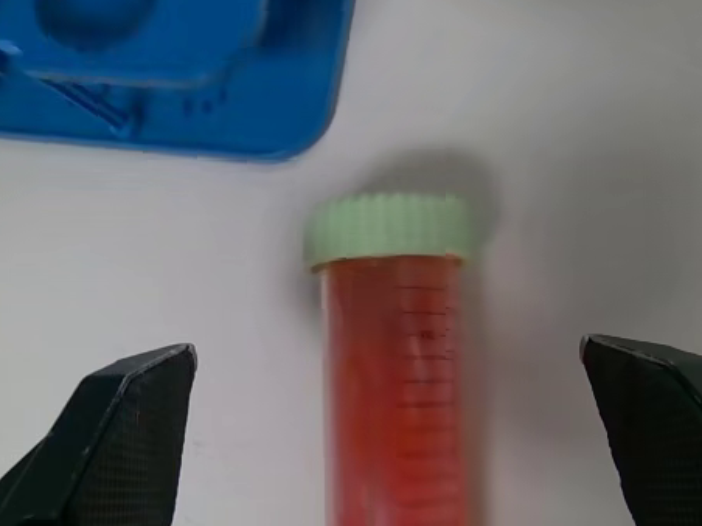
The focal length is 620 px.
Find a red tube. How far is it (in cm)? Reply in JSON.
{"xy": [395, 452], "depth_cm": 11.9}
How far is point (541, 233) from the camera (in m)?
0.135
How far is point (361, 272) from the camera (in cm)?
12.1
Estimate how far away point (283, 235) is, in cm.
14.9
